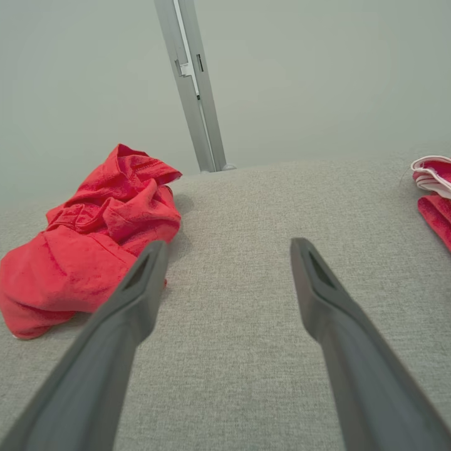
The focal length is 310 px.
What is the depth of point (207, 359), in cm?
20.2
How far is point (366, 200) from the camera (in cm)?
30.9
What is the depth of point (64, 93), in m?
0.733
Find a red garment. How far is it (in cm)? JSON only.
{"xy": [63, 271], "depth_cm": 22.9}
